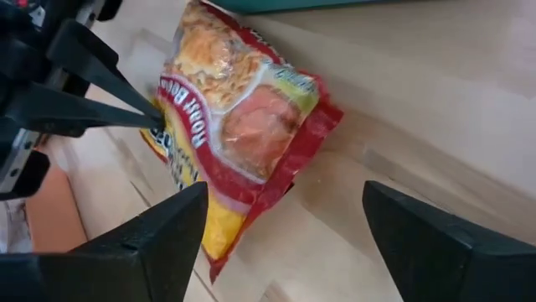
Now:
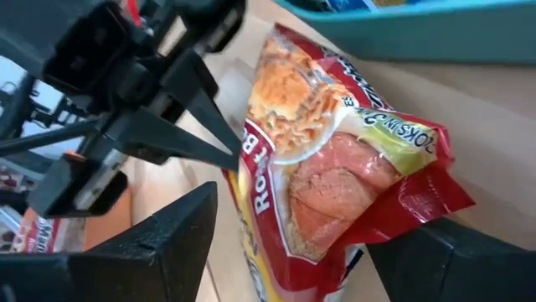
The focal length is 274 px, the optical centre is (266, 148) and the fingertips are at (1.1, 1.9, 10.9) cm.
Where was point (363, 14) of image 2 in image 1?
out of view
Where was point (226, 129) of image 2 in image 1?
[132, 92]
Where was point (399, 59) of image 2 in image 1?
[272, 10]
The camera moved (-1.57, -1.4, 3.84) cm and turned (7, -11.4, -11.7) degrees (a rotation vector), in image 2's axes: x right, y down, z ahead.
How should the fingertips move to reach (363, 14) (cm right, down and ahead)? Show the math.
Same point in image 1: out of view, so can't triangulate
Depth by eye: about 10.7 cm
Right of the camera = (x - centre x) * depth / focal length = (363 - 266) * 10.7 / 274 = 3.8 cm
Down from the camera = (y - centre y) * depth / focal length = (14 - 148) * 10.7 / 274 = -5.2 cm
From the fingertips = (right, down, depth) - fingertips = (3.8, -5.2, 10.7) - (1.1, 1.9, 10.9) = (2.7, -7.1, -0.2) cm
Would the fingertips close on that exact spot? no
